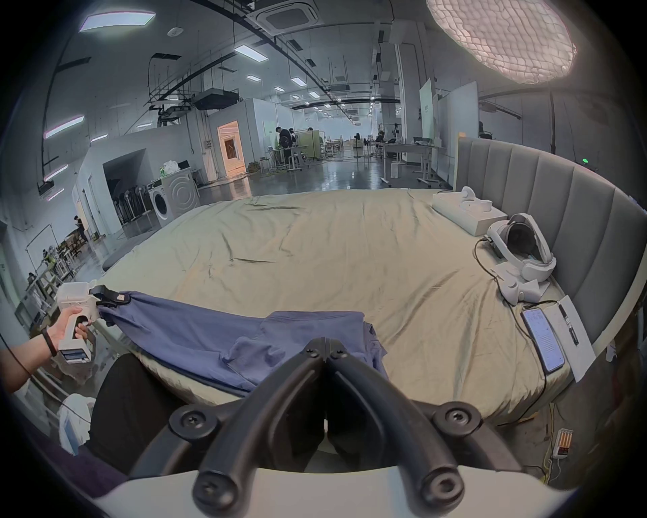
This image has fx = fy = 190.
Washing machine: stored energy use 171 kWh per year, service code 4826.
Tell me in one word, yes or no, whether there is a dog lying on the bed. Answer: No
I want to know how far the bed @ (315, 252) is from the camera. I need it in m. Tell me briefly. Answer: Somewhere near 0.54 metres.
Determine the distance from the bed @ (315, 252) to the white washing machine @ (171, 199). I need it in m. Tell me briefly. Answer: Just about 2.69 metres.
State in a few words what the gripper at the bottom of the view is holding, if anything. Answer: Nothing that can be seen
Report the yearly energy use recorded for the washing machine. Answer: The washing machine's recorded energy use is 171 kWh per year.
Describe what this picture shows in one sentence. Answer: A fisheye view of a large, open indoor space shows a bed with a pale sheet, a folded blue-purple garment on it, electronic devices near the headboard, and a person's hand holding a white handheld device at the left.
